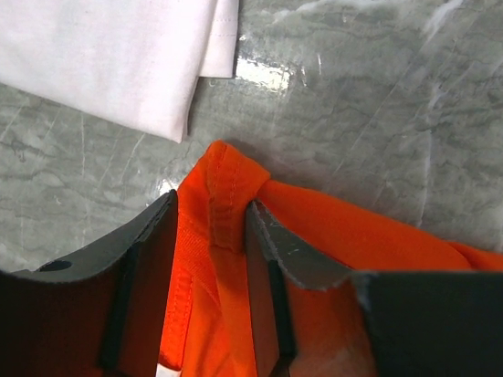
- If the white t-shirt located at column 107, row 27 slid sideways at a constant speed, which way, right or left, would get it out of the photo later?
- right
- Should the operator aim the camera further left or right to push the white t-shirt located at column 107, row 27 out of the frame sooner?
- right
